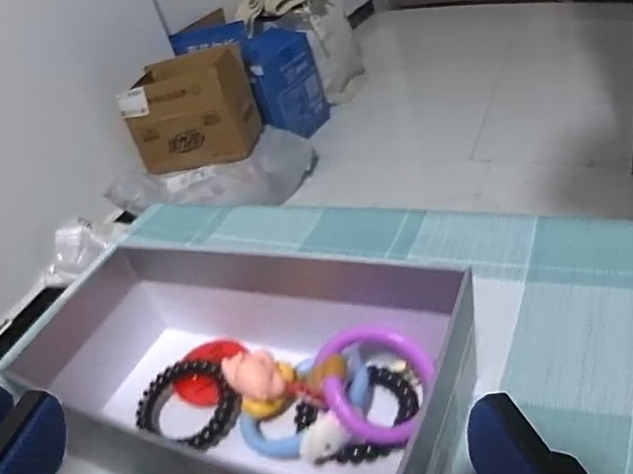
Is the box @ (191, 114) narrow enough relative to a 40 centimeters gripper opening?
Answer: yes
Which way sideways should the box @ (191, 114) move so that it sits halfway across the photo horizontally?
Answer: right
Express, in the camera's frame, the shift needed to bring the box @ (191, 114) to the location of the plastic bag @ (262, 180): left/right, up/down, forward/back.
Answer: right: 15.3 centimeters / down: 14.2 centimeters / forward: 2.9 centimeters
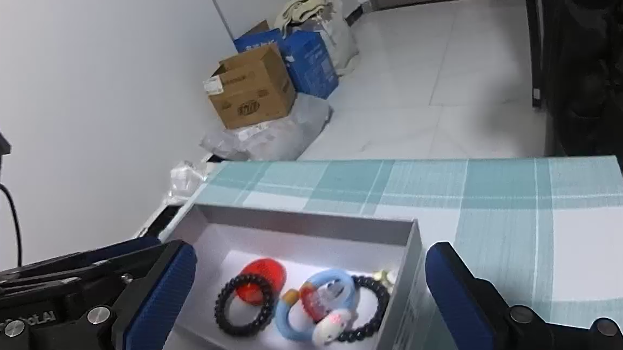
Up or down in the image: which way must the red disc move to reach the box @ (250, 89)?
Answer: up
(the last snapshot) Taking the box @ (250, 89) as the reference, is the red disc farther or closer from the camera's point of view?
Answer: closer
